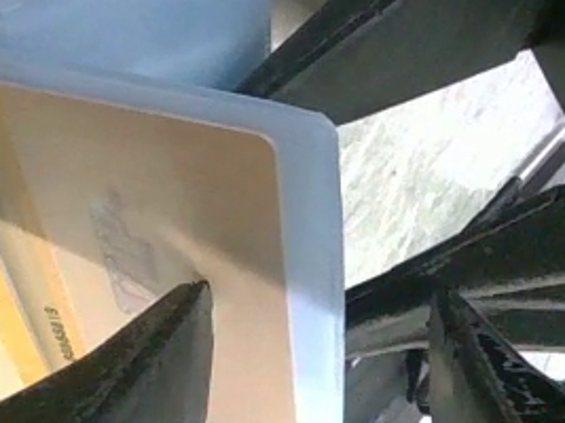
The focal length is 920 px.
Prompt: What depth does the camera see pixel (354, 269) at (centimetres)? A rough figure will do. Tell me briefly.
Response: The distance from the camera to pixel (354, 269) is 34 centimetres.

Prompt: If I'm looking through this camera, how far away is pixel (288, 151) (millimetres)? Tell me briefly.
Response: Pixel (288, 151) is at a depth of 126 millimetres.

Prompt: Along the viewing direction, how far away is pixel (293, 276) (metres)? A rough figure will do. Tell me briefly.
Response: The range from the camera to pixel (293, 276) is 0.14 metres.

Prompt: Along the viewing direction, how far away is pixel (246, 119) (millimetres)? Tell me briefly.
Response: Seen from the camera, pixel (246, 119) lies at a depth of 125 millimetres.

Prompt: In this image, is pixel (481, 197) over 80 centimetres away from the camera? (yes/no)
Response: No.

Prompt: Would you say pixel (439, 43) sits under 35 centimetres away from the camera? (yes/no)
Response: Yes.

